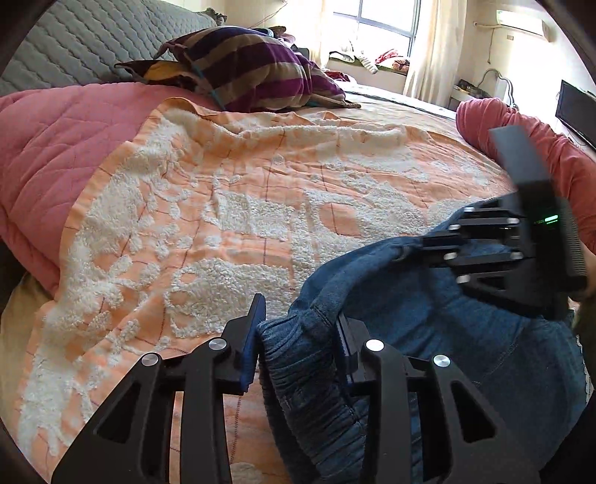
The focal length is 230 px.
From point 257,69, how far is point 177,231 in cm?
40.9

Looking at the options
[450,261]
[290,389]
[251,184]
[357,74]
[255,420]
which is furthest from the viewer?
[357,74]

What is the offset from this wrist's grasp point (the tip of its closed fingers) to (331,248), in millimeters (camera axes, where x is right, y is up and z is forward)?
(36, 31, 99)

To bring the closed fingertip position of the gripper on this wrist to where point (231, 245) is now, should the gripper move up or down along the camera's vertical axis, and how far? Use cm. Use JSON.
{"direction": "up", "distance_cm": 3.4}

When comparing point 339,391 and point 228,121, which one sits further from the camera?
point 228,121

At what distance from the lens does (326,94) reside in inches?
24.07

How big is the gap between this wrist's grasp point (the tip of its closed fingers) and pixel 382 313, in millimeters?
55

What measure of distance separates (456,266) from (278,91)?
0.511m

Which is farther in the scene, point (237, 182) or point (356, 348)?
point (237, 182)

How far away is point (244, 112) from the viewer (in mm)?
412

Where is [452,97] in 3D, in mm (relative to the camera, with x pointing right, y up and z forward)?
(2099, 1982, 2035)

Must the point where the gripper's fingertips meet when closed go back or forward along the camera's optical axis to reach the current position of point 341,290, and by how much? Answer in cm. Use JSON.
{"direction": "back", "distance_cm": 1.9}

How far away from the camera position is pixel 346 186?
0.316 m

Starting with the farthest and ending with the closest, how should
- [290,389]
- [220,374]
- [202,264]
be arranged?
[202,264]
[290,389]
[220,374]

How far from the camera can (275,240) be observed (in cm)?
22.8

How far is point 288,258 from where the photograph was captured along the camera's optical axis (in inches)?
8.45

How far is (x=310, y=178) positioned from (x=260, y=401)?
0.282 meters

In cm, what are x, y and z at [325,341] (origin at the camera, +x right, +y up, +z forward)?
(1.3, -4.1, 9.2)

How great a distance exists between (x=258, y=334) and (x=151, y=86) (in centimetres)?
51.0

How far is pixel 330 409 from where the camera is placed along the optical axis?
0.090 meters

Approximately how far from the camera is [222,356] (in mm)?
70

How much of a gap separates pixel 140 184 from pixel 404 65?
314.1 centimetres

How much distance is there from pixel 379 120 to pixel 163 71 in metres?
0.636

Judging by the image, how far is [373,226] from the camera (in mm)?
259

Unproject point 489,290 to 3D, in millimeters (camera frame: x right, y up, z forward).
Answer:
(130, -30, 110)

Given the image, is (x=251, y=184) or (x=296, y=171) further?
(x=296, y=171)

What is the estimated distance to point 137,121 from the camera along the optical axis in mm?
241
